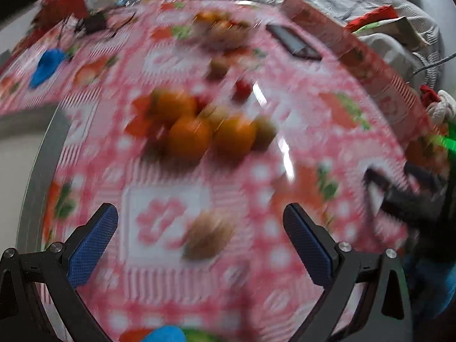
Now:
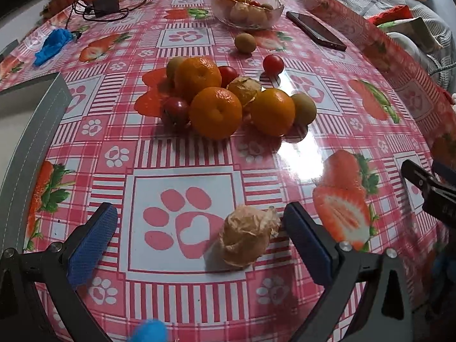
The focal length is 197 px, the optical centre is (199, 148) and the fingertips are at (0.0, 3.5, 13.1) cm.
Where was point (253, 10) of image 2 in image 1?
[231, 29]
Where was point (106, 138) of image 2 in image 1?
[103, 159]
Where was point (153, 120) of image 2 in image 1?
[141, 143]
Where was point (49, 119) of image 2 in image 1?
[54, 145]
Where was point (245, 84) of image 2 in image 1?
[213, 112]
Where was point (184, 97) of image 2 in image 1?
[165, 123]
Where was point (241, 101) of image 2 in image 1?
[211, 127]
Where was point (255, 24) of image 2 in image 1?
[232, 43]
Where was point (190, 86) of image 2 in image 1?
[169, 115]
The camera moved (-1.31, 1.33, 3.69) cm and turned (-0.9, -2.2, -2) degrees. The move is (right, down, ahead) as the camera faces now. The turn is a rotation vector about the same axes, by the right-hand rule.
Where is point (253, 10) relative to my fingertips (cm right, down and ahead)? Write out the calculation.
In image 1: (231, 29)
Lens distortion: too large to triangulate
Estimated depth ≈ 22.8 cm
Right of the camera ≈ 7.9 cm
Down from the camera ≈ -20.3 cm
Offset = (right, down, depth) − fingertips = (7.9, -20.3, 22.8) − (0.0, 3.5, 13.1) = (7.9, -23.8, 9.7) cm
Is that point where the fingertips would close? no
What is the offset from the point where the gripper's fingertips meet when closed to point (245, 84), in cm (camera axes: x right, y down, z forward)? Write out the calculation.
In image 1: (213, 112)
Lens distortion: too large to triangulate
Estimated depth ≈ 14.4 cm
Right of the camera ≈ 3.6 cm
Down from the camera ≈ -5.0 cm
Offset = (right, down, depth) − fingertips = (3.6, -5.0, 14.4) − (0.0, 3.5, 13.1) = (3.6, -8.5, 1.3) cm
Is that point where the fingertips would close? no
